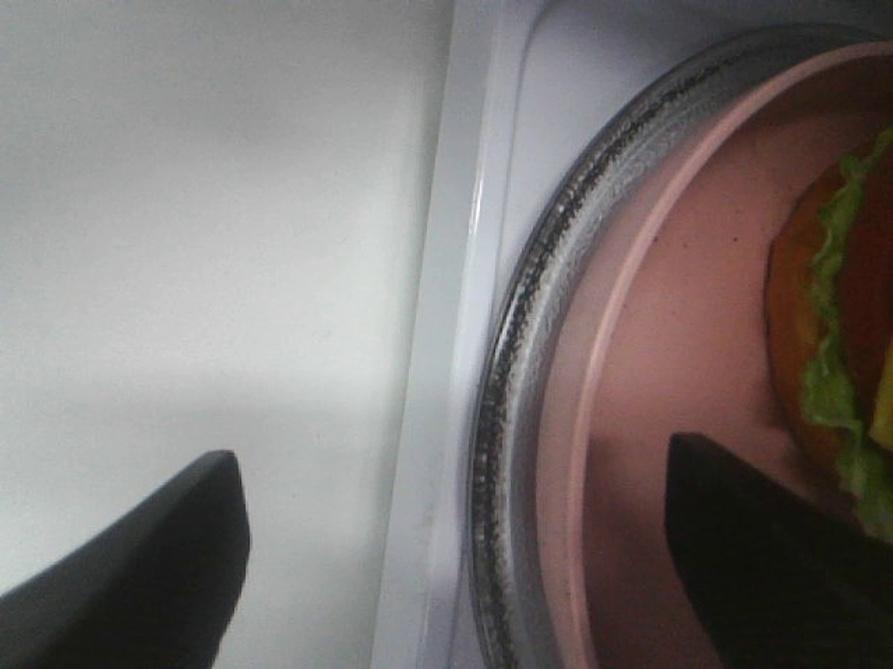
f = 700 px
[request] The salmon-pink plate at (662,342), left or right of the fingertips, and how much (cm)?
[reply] 5.1 right
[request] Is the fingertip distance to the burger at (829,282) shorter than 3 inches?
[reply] no
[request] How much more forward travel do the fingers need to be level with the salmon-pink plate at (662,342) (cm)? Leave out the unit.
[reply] 6.8
